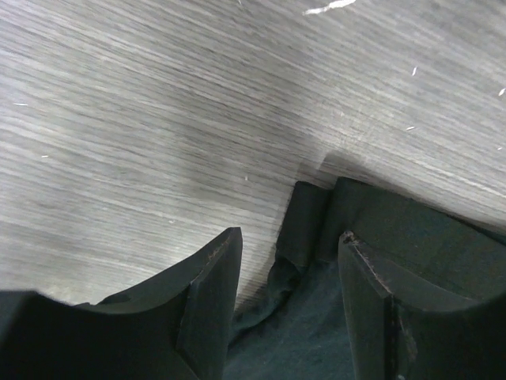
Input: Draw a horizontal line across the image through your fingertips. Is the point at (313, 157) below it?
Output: No.
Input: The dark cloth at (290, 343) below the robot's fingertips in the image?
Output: Yes.
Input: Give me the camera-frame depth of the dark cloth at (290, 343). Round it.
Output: The dark cloth at (290, 343) appears at a camera distance of 21 cm.
